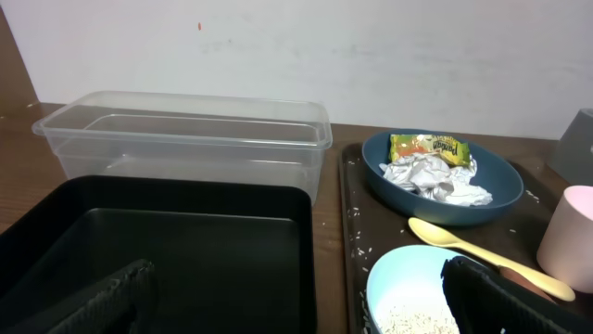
**How far should I advance the hand so its fingertips are level with the yellow spoon?**
About 19.5 cm along the axis.

**What's the camera depth reading for the black tray @ x=220, y=233?**
Roughly 32.8 cm from the viewpoint.

**Where is the black tray @ x=220, y=233 left-right relative to the gripper fingers, and how far?**
It's 8.4 cm left.

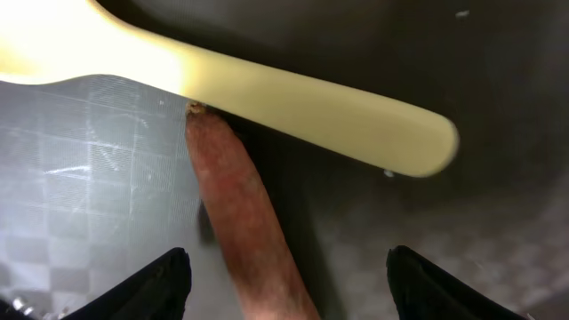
**How far should I advance the hand so its fingertips are level with the yellow spoon?**
About 0.5 cm along the axis.

**Where is the yellow spoon left-right relative to the gripper fingers, and how far?**
It's 5.3 cm left.

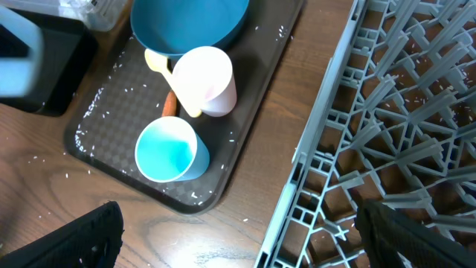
**How far should I advance the hand so its fingertips are level with the grey rack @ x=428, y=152?**
About 12.9 cm along the axis.

**Where is the light blue cup @ x=172, y=155 left-right relative to the gripper fingers, and how far?**
It's 9.0 cm left.

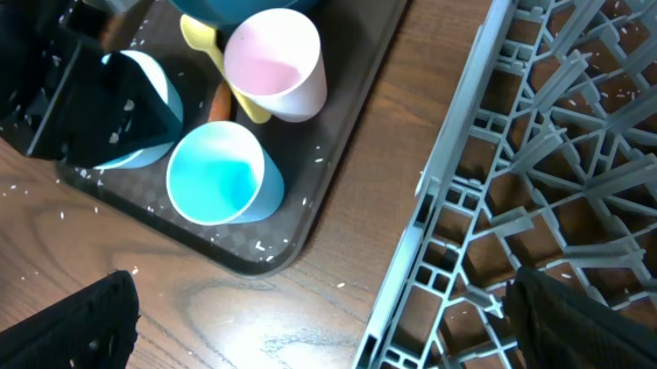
**How far should I advance the hand so its fingertips are level with the pink cup @ x=274, y=62?**
About 26.8 cm along the axis.

**Where is the pink cup @ x=274, y=62 left-right relative to the gripper fingers, and how far?**
It's 3.8 cm left.

